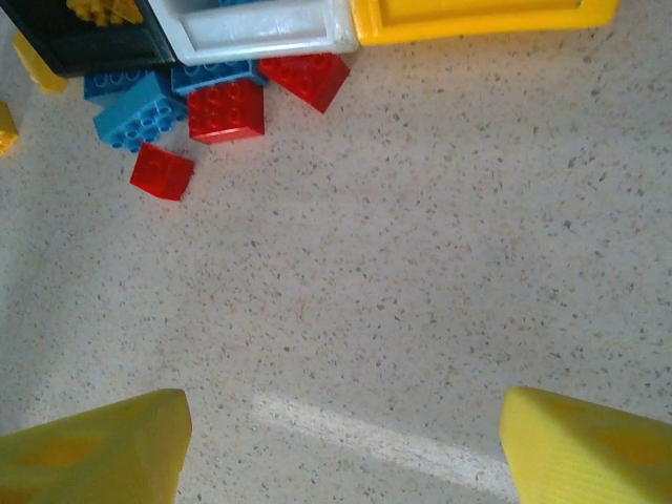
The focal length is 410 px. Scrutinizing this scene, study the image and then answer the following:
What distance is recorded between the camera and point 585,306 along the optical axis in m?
0.209

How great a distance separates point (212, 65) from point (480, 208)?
19.1cm

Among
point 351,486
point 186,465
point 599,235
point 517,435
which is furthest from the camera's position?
point 186,465

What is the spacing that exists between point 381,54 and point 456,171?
86 mm

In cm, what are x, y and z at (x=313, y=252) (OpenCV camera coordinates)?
(-1.5, -0.2, 26.5)

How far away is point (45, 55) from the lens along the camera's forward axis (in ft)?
0.961

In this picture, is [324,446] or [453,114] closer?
[453,114]

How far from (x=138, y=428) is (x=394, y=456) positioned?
0.209 metres

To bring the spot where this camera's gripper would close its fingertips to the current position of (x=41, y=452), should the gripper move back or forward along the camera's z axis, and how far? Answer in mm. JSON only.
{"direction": "back", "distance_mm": 25}

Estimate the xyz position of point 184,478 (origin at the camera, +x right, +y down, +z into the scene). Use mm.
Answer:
(-115, 167, 306)

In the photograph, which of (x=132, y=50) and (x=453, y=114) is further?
(x=132, y=50)

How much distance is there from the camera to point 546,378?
0.708 feet

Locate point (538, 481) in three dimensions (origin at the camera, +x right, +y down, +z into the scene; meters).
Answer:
(0.038, 0.043, 0.078)

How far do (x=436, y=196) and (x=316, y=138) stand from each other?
8.6 cm

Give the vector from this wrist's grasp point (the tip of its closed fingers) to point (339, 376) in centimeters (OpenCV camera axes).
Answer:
(0.0, 4.1, 16.6)

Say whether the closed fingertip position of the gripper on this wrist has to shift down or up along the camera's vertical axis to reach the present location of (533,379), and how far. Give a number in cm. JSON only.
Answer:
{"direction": "down", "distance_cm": 3.1}

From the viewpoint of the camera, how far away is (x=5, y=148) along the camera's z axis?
378 millimetres

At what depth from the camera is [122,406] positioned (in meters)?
0.081

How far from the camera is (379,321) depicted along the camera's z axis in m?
0.249

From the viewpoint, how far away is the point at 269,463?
27.8cm

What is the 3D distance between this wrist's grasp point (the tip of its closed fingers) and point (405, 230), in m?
0.163

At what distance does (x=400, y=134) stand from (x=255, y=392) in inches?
7.63

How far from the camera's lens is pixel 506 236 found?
0.729 feet

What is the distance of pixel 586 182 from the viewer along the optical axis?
0.208 m

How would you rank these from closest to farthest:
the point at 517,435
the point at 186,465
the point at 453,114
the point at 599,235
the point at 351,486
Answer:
the point at 517,435, the point at 599,235, the point at 453,114, the point at 351,486, the point at 186,465

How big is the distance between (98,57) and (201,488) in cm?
31.8

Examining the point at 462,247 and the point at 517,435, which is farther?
the point at 462,247
